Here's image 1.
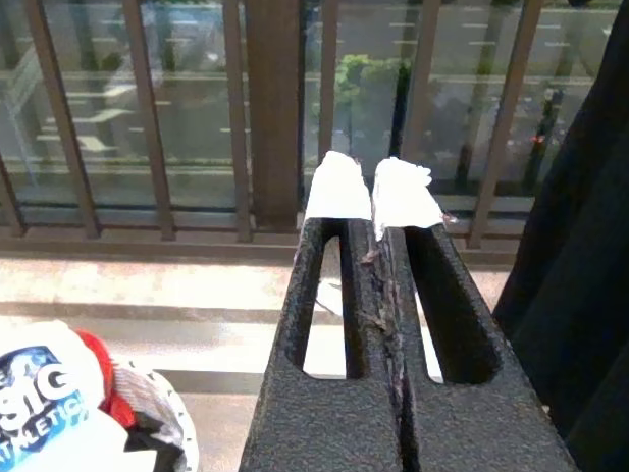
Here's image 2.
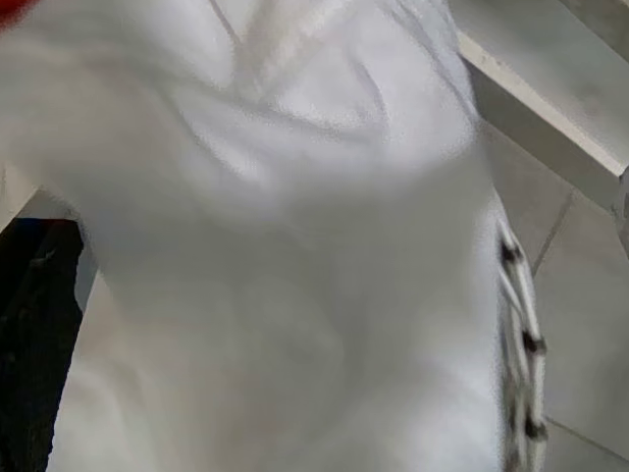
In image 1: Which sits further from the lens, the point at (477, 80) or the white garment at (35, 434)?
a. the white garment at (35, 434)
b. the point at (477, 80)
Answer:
b
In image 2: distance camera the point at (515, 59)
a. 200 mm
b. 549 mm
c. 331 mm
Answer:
b
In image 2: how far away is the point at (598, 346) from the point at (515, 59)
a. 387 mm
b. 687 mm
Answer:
a
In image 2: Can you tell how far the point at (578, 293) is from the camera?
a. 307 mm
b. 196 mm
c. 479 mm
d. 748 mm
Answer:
d
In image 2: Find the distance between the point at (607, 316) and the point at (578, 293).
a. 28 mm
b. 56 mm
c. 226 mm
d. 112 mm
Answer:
b
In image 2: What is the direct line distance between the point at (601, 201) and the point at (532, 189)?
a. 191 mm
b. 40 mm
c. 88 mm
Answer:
c
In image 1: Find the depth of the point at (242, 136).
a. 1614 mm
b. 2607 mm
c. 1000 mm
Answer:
c
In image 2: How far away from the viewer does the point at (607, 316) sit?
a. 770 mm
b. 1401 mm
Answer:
a
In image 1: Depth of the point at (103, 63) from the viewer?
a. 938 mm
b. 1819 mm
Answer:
a
